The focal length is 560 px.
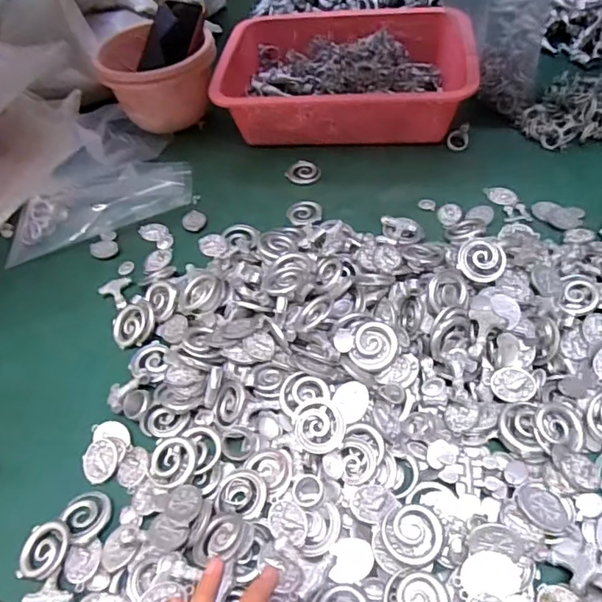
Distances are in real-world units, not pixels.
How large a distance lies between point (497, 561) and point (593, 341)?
0.196 m

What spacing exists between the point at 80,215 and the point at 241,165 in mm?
192

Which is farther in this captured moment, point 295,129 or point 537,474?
point 295,129

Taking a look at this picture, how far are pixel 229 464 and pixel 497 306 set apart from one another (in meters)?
0.240

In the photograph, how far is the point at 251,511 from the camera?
1.249 ft

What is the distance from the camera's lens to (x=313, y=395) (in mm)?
418

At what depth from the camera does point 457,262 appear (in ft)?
1.540

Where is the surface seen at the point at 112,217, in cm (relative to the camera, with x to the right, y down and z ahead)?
(-19.2, -8.5, 56.7)

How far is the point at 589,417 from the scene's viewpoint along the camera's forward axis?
1.306 feet

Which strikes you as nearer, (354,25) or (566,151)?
(566,151)

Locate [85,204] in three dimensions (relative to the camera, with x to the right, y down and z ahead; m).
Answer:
(-0.245, -0.110, 0.633)

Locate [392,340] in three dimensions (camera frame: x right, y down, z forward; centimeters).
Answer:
(7.0, 3.0, 42.8)

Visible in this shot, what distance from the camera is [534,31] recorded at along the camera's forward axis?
80.3 centimetres

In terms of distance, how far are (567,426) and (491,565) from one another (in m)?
0.118

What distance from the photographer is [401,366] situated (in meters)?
0.424

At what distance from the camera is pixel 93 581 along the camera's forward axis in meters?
0.365

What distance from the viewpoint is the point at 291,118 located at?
66.4 centimetres

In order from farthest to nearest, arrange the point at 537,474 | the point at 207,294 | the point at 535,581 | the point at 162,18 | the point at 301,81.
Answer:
the point at 162,18, the point at 301,81, the point at 207,294, the point at 537,474, the point at 535,581

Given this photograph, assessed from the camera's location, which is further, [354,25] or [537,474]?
[354,25]

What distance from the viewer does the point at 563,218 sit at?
0.548 meters

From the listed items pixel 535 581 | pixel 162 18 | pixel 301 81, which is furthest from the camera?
pixel 162 18

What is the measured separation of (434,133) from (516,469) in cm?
40.8

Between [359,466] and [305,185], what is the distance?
13.60 inches
